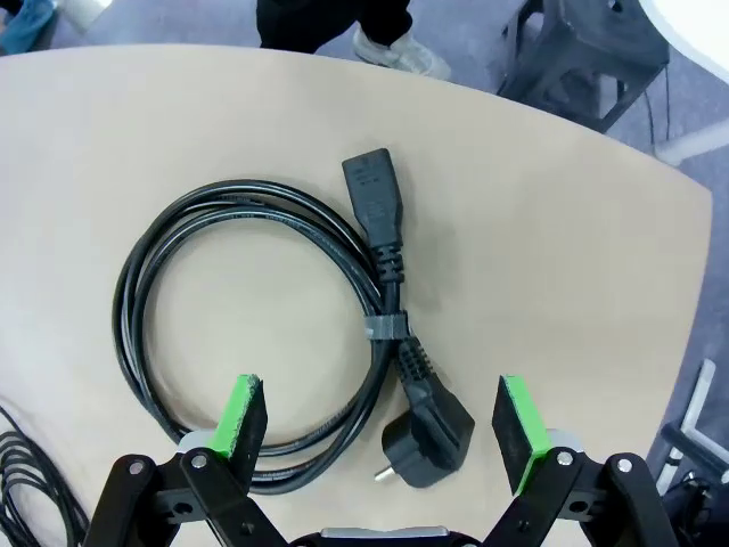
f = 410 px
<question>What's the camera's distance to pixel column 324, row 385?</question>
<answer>20.6 cm</answer>
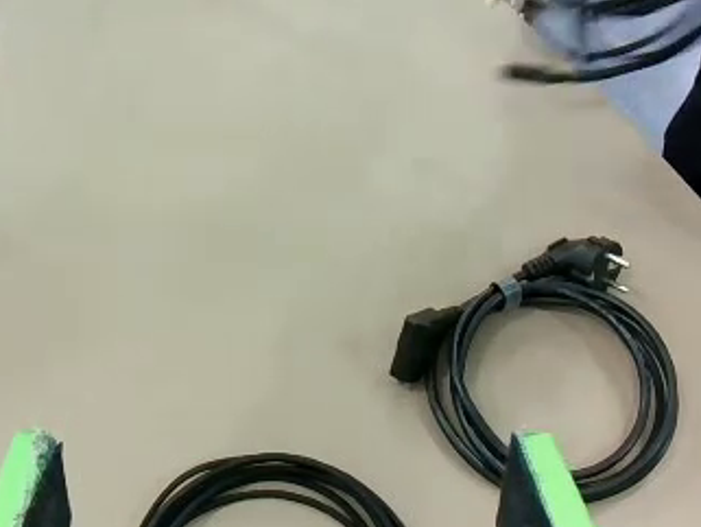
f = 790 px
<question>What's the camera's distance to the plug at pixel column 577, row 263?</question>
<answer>49.7 cm</answer>
